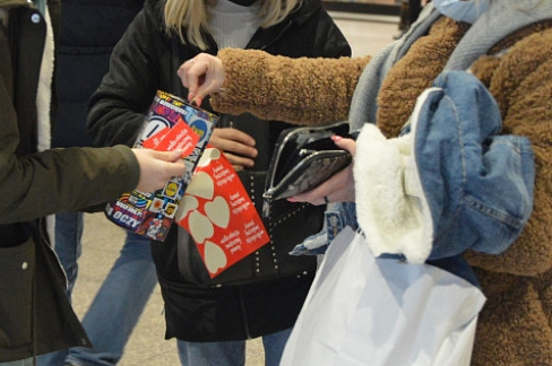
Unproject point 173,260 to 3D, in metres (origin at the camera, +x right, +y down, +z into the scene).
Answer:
(-0.21, 0.16, 2.40)

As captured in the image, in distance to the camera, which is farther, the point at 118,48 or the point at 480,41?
the point at 118,48

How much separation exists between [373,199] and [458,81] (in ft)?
0.65

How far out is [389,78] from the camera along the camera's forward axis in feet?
6.15

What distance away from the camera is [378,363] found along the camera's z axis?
63.9 inches

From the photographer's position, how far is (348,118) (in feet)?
7.13

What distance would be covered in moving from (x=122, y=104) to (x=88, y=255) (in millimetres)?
2759

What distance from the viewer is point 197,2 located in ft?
8.00

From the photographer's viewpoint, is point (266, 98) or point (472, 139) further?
point (266, 98)

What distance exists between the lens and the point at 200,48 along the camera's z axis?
2.45 m

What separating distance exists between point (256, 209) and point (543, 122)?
79cm

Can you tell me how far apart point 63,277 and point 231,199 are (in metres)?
0.37

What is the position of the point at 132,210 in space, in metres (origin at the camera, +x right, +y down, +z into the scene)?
(-0.26, 0.05, 2.14)

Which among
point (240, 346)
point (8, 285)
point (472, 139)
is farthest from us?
point (240, 346)

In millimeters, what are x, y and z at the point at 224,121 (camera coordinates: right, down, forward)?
(-107, -129, 2428)

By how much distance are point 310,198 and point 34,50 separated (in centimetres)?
50

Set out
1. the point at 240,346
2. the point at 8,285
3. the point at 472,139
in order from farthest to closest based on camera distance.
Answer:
the point at 240,346
the point at 8,285
the point at 472,139

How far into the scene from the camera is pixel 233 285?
239 centimetres

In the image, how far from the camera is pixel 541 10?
171 centimetres

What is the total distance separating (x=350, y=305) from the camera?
1666 mm

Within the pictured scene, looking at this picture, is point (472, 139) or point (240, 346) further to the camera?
point (240, 346)

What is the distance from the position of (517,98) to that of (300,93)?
0.59 m

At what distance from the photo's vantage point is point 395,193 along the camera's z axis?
161cm
